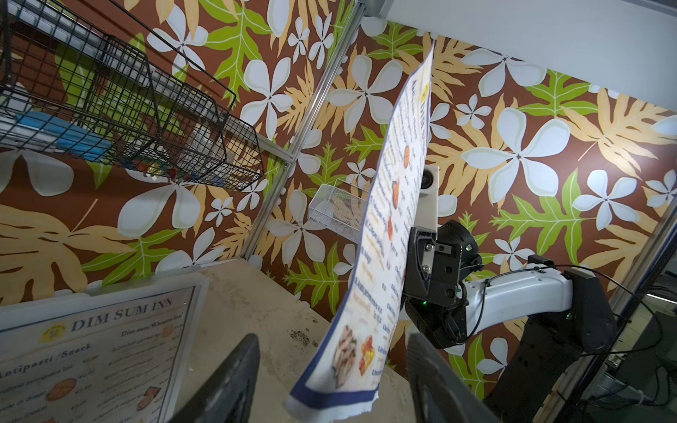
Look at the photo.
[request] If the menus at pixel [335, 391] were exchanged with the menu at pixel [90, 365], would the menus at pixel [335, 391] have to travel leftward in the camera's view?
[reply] yes
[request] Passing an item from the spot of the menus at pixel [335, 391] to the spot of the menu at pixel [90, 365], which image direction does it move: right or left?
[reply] left
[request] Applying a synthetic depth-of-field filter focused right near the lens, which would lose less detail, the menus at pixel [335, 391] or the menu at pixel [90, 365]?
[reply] the menus
